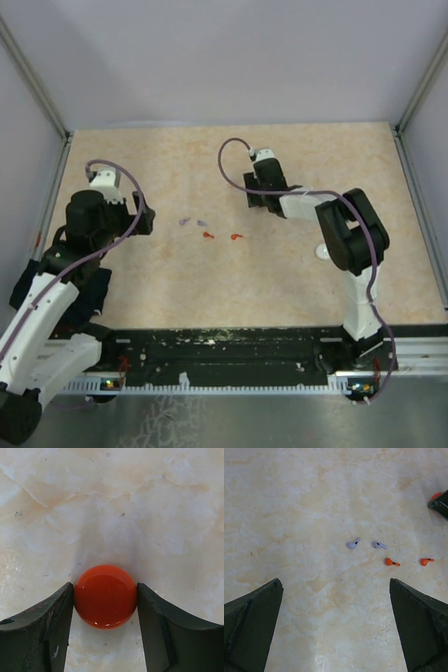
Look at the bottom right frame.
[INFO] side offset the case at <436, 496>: 0.23 m right
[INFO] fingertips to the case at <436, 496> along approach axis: 0.30 m
